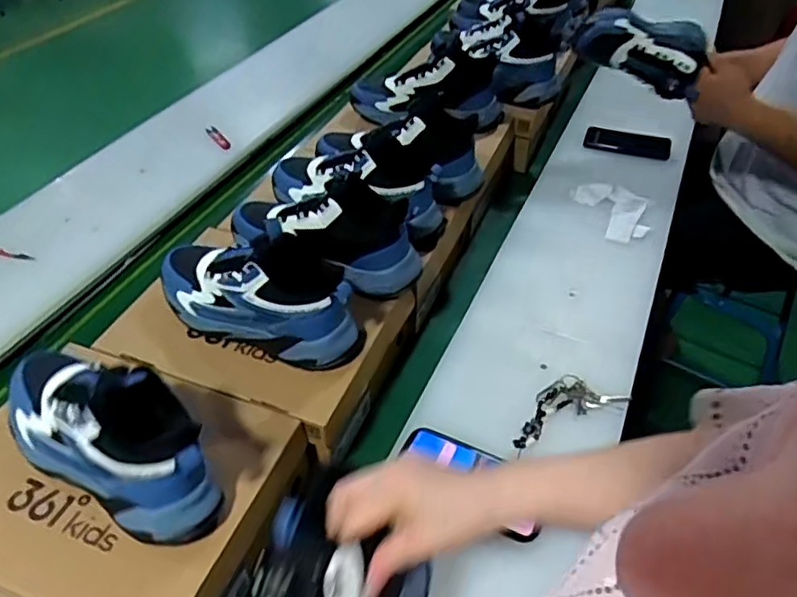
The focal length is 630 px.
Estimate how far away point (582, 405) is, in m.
0.773
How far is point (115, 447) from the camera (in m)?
0.535
